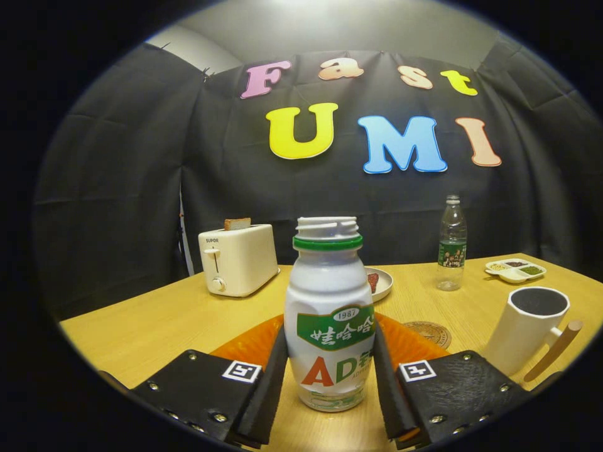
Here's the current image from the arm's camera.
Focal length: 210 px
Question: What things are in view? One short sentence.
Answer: A gripper, a white bottle, a clear bottle, a toaster, a mug, a plate, a divided dish and colorful letters are in view.

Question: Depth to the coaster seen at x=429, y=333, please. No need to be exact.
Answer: Depth: 8 inches.

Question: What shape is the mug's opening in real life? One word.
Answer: Round

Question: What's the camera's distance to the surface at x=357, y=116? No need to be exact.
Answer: 30 inches from the camera.

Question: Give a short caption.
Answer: Gripper at a tabletop scene

